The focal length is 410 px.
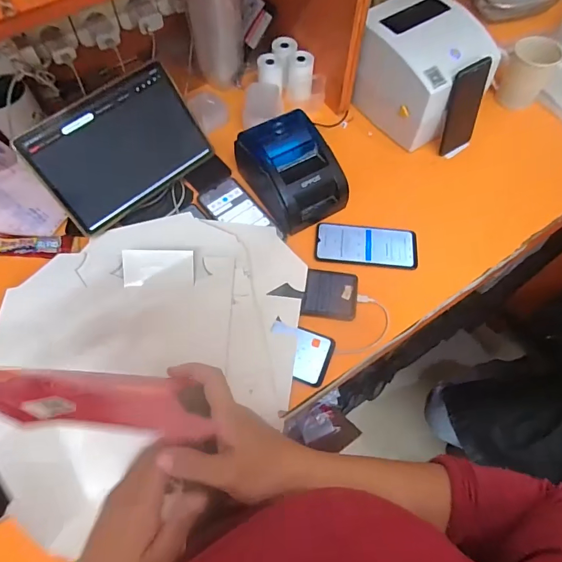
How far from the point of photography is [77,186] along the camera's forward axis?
2.099 ft

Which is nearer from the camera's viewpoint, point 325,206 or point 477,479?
point 477,479

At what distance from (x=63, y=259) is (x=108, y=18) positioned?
46.8 centimetres

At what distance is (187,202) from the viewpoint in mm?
728

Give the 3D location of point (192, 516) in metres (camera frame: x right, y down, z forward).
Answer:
(-0.062, 0.165, 0.287)

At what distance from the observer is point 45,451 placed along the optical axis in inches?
15.80

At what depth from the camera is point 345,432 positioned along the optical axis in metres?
0.96

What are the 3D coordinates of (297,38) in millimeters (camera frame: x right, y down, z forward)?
(33, -478, 807)

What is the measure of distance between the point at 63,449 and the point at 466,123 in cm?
78.9

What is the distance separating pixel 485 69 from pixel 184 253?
0.58 m

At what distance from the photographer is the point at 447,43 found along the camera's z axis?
27.14 inches

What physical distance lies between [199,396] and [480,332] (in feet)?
4.25

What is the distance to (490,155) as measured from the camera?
2.914 feet

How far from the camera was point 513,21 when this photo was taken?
0.93 meters

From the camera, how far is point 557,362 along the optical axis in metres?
1.24

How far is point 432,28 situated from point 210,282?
571mm

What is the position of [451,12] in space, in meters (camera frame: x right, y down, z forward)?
(0.299, -0.469, 0.715)

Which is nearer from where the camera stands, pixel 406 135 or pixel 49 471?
pixel 49 471

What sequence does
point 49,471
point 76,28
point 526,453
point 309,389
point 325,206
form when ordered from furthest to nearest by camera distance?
1. point 526,453
2. point 76,28
3. point 325,206
4. point 309,389
5. point 49,471

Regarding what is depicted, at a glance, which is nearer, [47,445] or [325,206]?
[47,445]

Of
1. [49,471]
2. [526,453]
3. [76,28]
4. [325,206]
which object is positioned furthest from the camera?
[526,453]

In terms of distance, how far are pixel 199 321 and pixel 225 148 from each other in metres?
0.35

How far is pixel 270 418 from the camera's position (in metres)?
0.55
